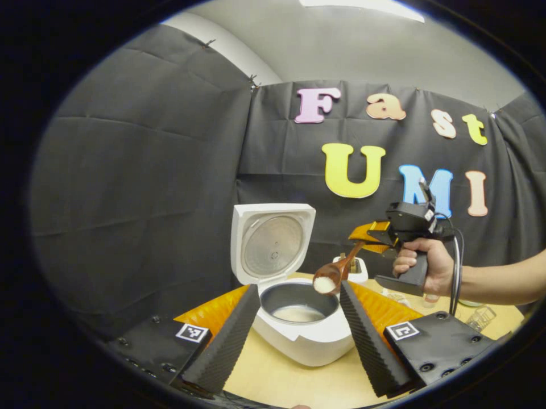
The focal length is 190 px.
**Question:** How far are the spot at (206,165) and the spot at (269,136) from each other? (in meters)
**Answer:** 0.469

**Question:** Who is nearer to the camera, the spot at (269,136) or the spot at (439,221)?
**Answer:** spot at (439,221)

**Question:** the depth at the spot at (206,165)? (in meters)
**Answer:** 0.913

